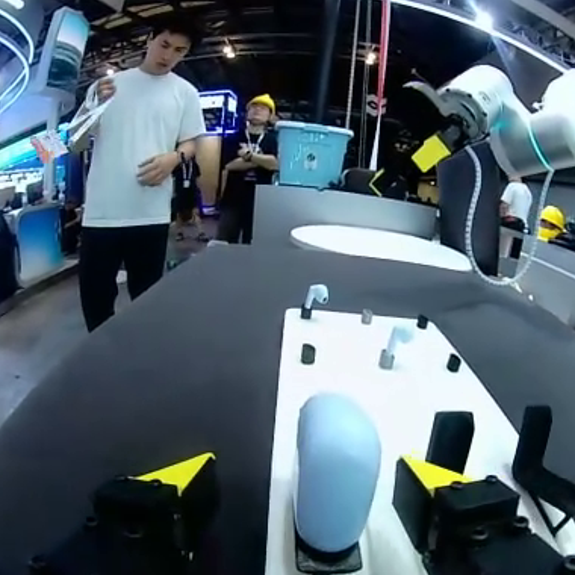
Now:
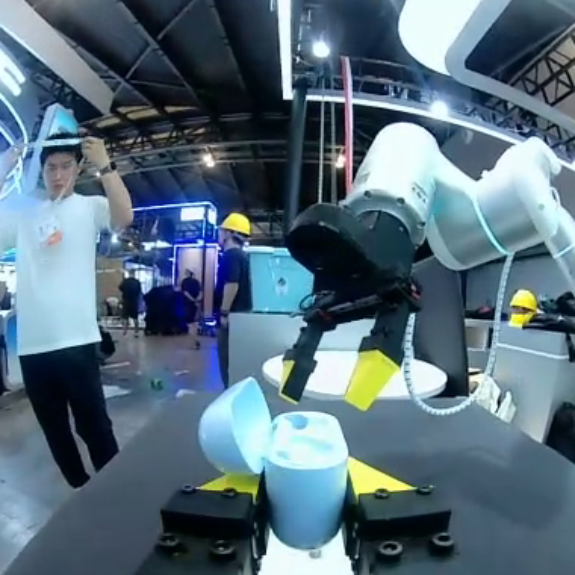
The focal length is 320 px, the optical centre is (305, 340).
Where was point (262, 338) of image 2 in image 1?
[290, 208]
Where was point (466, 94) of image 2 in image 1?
[515, 13]
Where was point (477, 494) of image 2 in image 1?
[528, 348]
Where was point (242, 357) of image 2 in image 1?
[267, 227]
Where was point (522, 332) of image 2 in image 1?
[548, 246]
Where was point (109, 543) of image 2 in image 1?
[144, 362]
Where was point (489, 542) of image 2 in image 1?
[550, 388]
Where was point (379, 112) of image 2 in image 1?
[418, 14]
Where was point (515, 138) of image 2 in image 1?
[561, 65]
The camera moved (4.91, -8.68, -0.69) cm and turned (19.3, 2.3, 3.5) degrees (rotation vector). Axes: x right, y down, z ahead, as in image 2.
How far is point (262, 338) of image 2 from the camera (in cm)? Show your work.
Match in image 1: (290, 208)
Lens distortion: too large to triangulate
Depth by eye ≈ 142.2 cm
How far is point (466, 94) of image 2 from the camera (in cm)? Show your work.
Match in image 1: (515, 13)
Lens distortion: too large to triangulate
Depth by eye ≈ 239.2 cm
